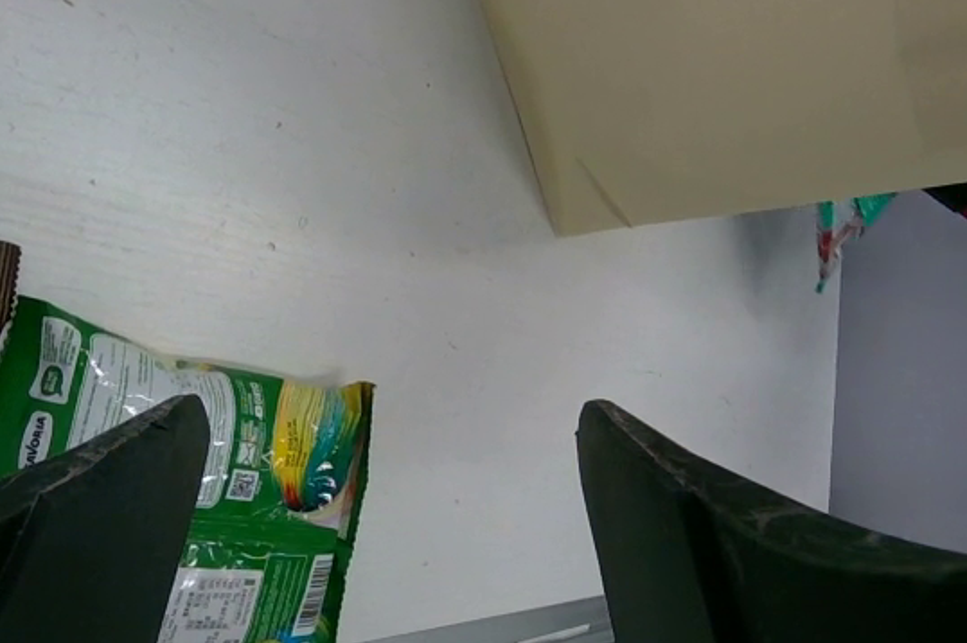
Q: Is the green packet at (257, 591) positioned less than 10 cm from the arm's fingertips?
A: no
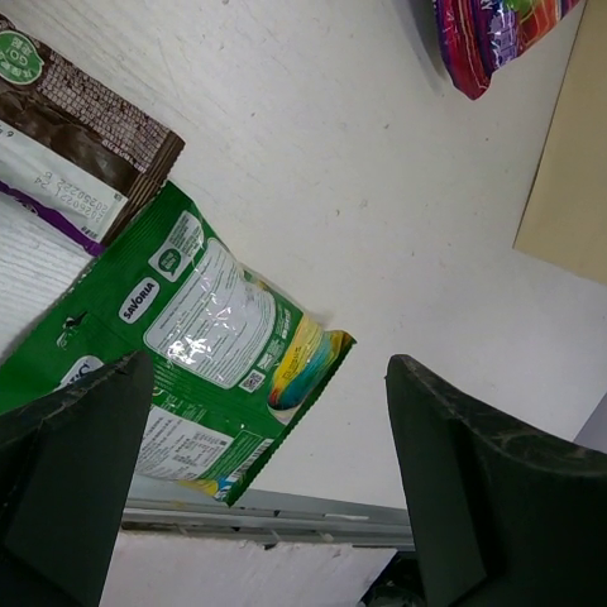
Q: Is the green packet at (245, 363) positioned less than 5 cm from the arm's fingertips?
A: no
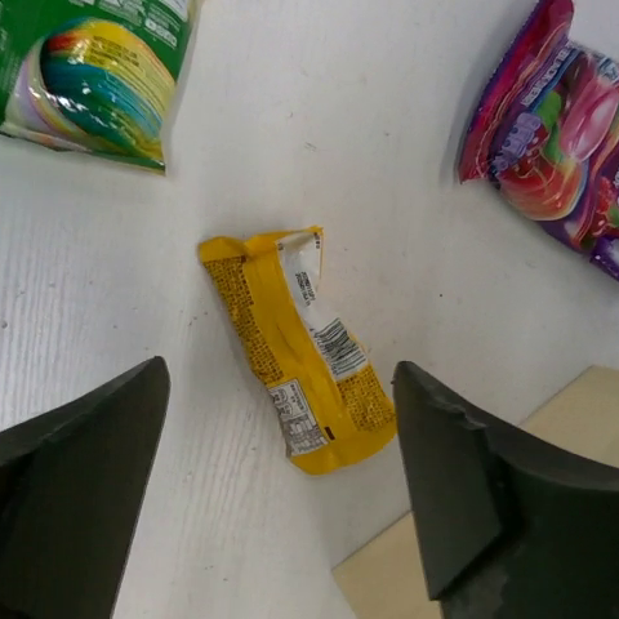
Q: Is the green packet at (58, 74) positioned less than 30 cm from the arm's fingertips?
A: yes
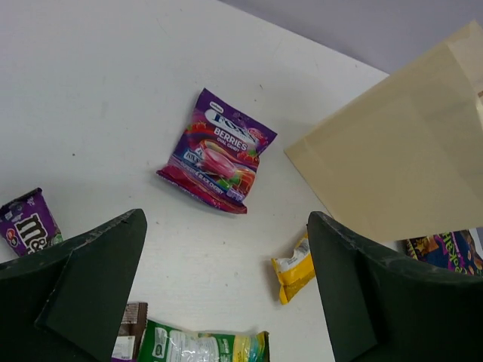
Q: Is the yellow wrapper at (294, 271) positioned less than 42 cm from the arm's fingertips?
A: yes
